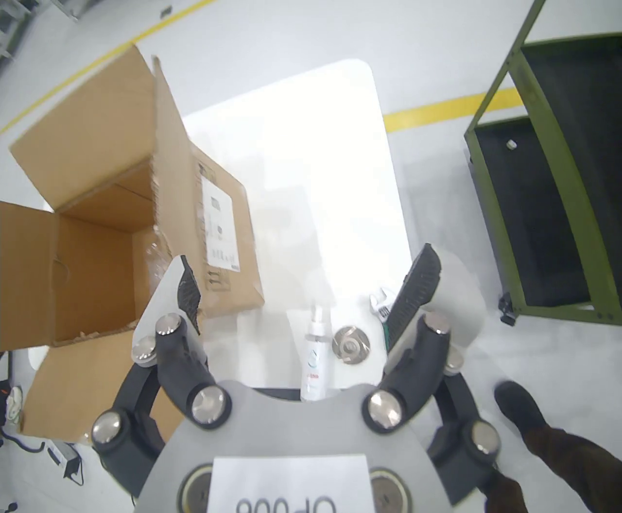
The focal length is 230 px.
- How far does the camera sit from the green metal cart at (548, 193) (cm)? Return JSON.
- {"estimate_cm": 70.6}
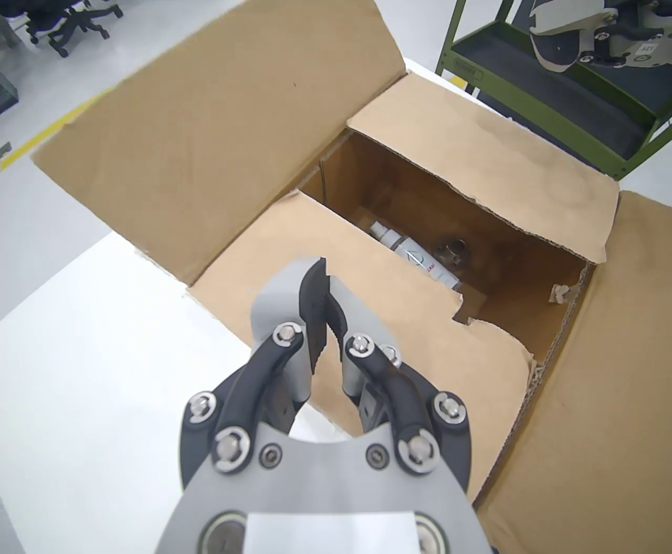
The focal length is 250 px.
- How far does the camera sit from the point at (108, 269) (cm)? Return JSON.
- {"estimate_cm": 37.0}
